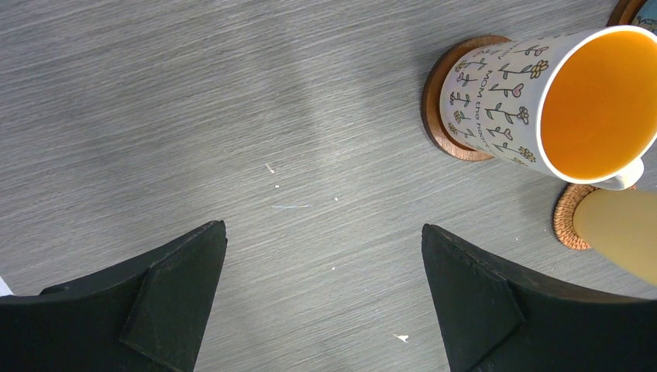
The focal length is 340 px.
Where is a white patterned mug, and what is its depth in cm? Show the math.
Location: (592, 91)
Edge pixels: (547, 37), (547, 173)
Size in pixels = 173 - 37 = 136 px
Real size ≈ 8.1 cm
Distance from the camera = focal length * real size / size in pixels = 340 * 8.1 / 136 = 20.2 cm
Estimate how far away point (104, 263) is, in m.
0.294
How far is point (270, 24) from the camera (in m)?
0.259
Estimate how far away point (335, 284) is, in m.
0.341
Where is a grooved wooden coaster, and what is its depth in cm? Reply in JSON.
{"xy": [448, 145], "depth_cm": 30.4}
